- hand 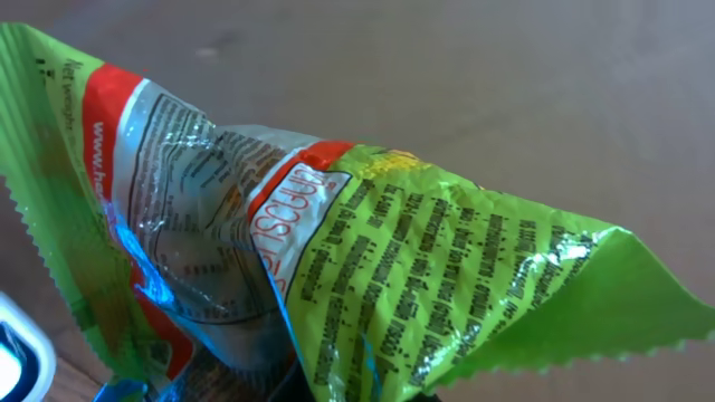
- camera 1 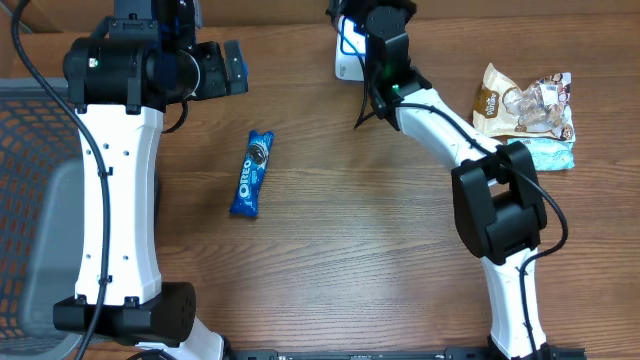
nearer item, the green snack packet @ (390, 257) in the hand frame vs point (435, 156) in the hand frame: green snack packet @ (390, 257) in the hand frame
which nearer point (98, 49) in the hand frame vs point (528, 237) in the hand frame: point (528, 237) in the hand frame
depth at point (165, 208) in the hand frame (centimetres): 8.1
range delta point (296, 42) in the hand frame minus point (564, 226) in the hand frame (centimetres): 11.7
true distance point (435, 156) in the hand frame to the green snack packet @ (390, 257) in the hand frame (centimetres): 16.0
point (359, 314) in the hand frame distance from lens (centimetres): 6.3
